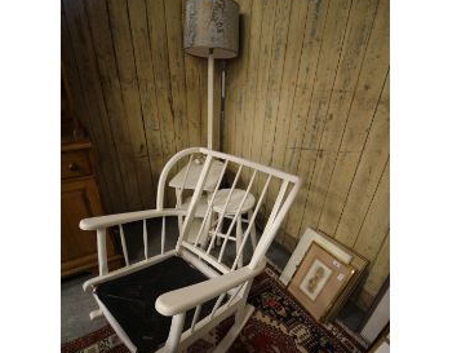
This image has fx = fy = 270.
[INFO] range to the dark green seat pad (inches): 43
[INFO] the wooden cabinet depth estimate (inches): 59
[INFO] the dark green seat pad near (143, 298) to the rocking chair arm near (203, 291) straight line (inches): 15
